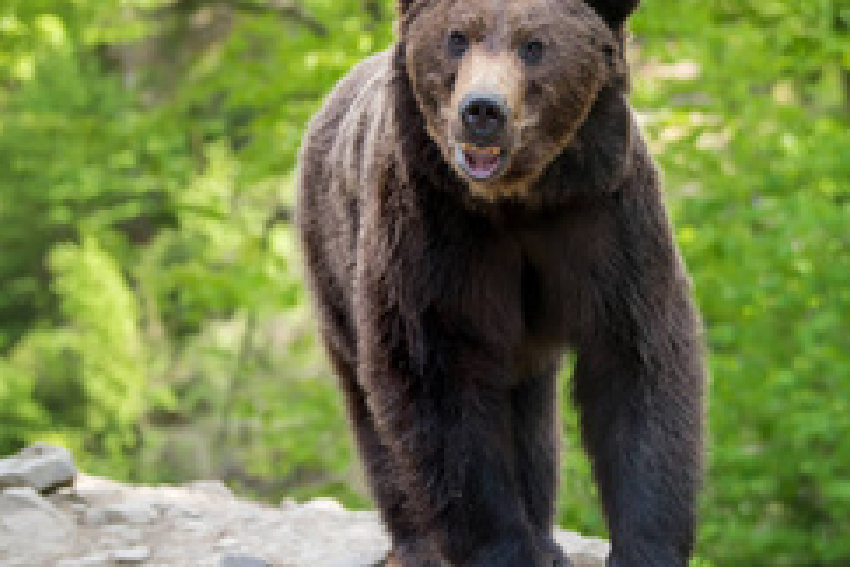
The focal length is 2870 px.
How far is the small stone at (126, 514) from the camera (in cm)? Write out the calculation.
Edge pixels: (84, 513), (159, 512)
Real size: about 31.9 cm
Size in the image = sqrt((159 - 84)^2 + (513 - 512)^2) = 75 px
Distance from the camera = focal length * real size / size in the image = 2870 * 31.9 / 75 = 1220.7 cm
